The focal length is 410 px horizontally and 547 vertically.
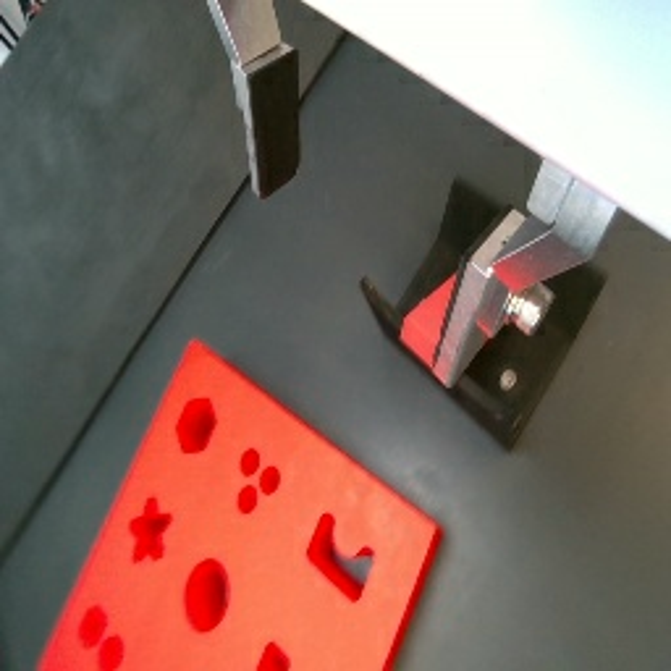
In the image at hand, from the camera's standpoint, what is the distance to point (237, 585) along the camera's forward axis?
0.283 meters

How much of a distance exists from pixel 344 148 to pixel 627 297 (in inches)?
10.37

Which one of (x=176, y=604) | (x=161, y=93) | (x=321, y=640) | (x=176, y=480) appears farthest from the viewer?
(x=161, y=93)

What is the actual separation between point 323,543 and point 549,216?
24.5cm

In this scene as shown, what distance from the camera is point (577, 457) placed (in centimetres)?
27.6

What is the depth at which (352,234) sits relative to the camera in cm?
38.4

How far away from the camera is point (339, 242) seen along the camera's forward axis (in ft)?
1.271

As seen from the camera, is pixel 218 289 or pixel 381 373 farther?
pixel 218 289

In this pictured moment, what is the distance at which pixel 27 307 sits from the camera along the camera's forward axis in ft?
1.312

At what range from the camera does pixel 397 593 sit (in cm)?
24.8

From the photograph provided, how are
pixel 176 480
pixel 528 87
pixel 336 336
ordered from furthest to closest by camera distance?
pixel 336 336 → pixel 176 480 → pixel 528 87

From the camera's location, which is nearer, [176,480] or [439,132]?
[176,480]

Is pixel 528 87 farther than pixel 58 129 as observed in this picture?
No

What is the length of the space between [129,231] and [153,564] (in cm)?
24.6

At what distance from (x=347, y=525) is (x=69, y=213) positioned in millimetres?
348

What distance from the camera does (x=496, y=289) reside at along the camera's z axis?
104mm

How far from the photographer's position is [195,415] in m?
0.348

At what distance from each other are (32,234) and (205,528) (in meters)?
0.280

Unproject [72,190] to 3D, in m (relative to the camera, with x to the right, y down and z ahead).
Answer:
(-0.248, -0.108, 0.395)

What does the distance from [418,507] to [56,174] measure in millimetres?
399

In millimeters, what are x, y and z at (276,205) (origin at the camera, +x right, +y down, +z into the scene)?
(-53, -103, 426)

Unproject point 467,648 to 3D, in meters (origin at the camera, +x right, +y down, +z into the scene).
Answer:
(0.093, 0.155, 0.270)

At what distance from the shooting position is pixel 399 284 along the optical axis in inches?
13.96
